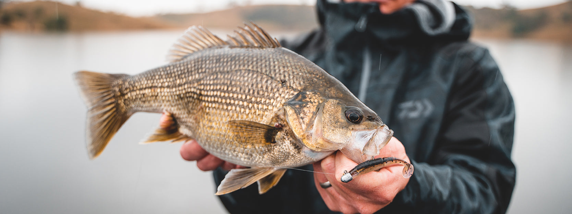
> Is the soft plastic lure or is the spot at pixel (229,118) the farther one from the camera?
the spot at pixel (229,118)
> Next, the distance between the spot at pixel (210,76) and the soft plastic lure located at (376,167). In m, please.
~0.268 m
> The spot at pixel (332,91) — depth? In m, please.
~0.485 m
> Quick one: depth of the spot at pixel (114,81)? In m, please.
~0.612 m
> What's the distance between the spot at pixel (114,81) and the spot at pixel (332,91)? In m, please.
~0.356 m
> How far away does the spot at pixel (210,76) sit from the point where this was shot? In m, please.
~0.553 m
